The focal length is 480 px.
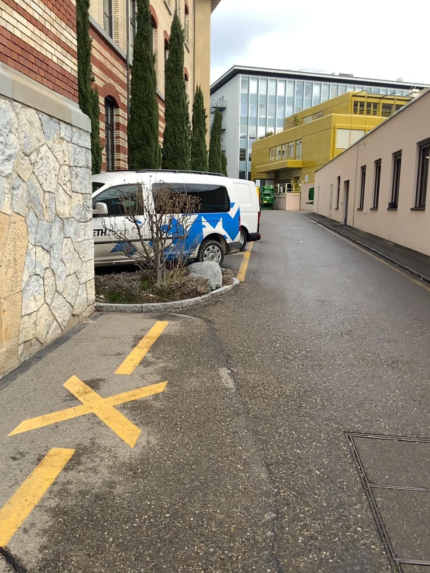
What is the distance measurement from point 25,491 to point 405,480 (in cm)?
203

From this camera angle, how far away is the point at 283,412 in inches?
136

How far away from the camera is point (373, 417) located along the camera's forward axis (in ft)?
11.2

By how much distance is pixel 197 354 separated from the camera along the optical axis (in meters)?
4.54

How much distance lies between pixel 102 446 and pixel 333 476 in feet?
4.42

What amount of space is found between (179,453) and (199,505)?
487 mm

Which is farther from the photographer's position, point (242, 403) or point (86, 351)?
point (86, 351)

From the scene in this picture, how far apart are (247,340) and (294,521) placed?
2.73m

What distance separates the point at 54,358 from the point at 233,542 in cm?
266

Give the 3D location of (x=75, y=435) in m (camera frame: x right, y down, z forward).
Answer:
(-0.87, 0.92, 2.99)

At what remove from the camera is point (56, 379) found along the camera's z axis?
3.86 meters

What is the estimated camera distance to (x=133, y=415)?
3.30 meters

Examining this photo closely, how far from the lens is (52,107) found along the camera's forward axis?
15.0ft

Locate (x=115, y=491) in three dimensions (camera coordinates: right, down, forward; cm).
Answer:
(-51, 105, 247)

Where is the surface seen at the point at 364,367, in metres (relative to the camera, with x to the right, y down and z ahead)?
(1.34, 0.73, 4.32)

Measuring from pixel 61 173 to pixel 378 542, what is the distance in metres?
4.22

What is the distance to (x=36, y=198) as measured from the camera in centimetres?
437

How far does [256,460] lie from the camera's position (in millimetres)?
2821

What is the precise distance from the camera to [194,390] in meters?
3.75
